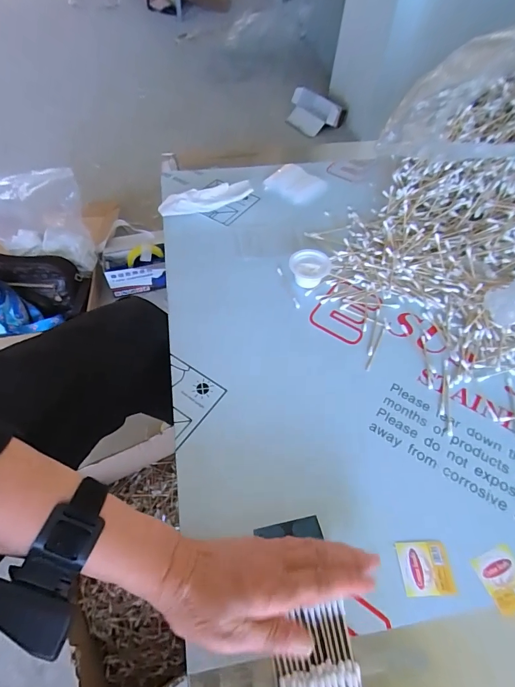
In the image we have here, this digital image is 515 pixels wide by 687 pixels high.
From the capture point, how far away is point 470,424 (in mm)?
395

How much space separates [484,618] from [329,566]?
142mm

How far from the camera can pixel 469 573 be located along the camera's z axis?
1.039 ft

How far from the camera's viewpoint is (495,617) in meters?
0.30

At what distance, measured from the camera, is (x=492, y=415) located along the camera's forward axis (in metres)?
0.40

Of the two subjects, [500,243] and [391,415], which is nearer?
[391,415]

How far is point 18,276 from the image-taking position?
917 millimetres

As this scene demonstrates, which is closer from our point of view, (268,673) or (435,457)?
(268,673)

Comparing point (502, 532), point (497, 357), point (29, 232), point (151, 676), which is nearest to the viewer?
point (502, 532)

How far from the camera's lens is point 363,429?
15.38 inches

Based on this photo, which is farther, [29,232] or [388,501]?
[29,232]

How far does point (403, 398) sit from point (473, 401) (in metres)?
0.08

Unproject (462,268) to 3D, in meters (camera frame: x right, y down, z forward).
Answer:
(0.274, -0.100, 0.496)

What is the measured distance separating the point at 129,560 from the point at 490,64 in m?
0.69

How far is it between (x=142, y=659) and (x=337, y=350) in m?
0.58

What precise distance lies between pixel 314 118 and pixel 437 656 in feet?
6.09

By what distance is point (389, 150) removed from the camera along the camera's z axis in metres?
0.54

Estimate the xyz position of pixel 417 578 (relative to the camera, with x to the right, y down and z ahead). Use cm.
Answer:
(13.6, 19.9, 31.4)

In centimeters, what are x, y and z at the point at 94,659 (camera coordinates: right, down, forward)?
(-24.7, 47.8, 56.1)

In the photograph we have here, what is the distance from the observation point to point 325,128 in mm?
1557

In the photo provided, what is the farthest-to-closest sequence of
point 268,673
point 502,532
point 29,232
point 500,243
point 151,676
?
point 29,232, point 151,676, point 500,243, point 502,532, point 268,673

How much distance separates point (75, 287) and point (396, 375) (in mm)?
836

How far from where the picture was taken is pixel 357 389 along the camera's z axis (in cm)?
41.4
